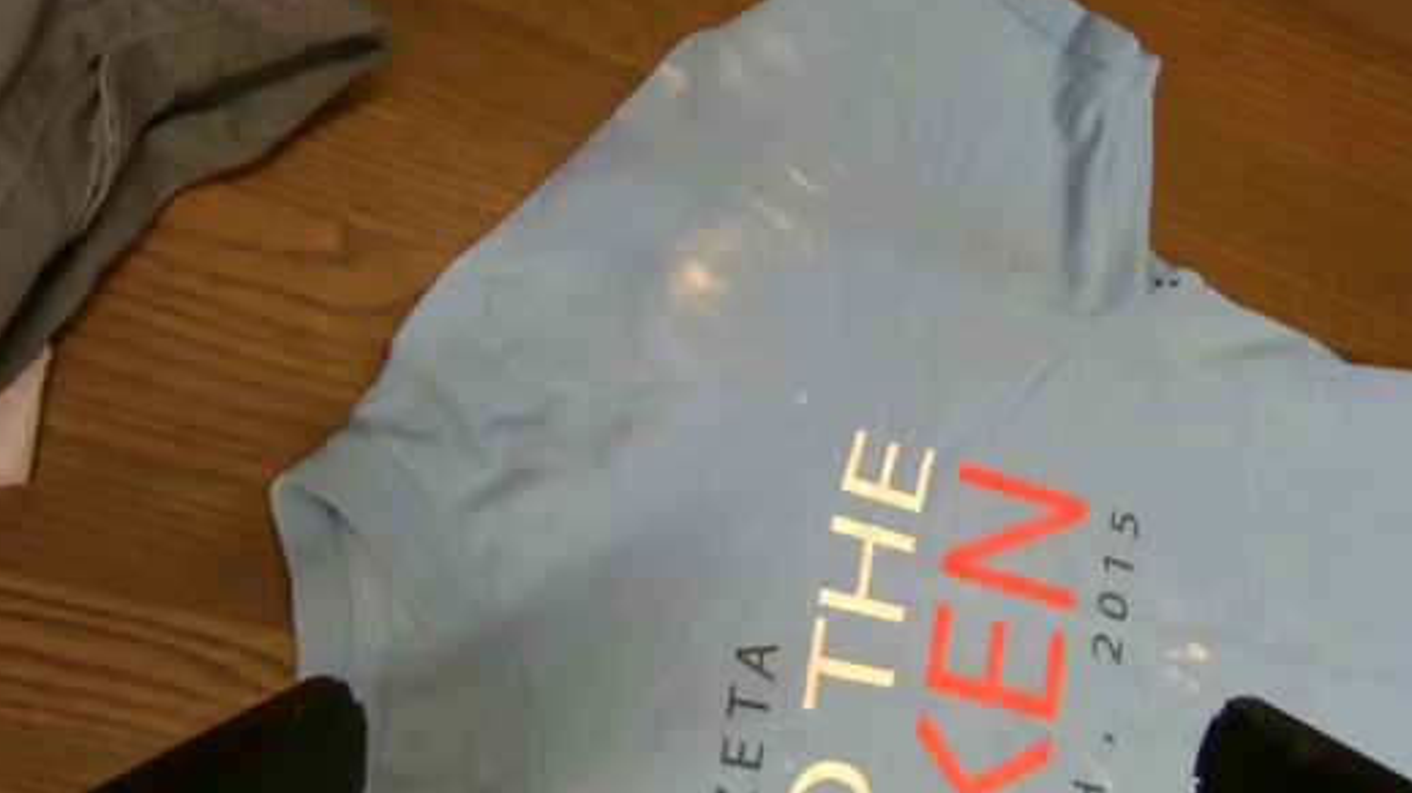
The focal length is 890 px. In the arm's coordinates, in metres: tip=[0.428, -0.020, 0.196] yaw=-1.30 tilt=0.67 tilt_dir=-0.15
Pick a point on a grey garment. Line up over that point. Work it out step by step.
Grey garment: at (134, 47)
Where the gripper would land: (589, 603)
Offset right in the image ≈ -0.119 m
Offset up in the image ≈ 0.135 m
Image right, in the arm's axes = (cos(yaw), sin(yaw)) = (cos(-1.30), sin(-1.30)) = (0.267, -0.964)
Image up, in the arm's axes = (-sin(yaw), cos(yaw)) = (0.964, 0.267)
Move = offset right * image right + offset up * image up = -0.119 * (0.267, -0.964) + 0.135 * (0.964, 0.267) = (0.098, 0.151) m
Target = tip + move = (0.428, -0.020) + (0.098, 0.151) = (0.526, 0.131) m
Length of the move = sqrt(0.098^2 + 0.151^2) = 0.180 m
Lined up already (within 0.02 m)? 0.180 >= 0.02, so no
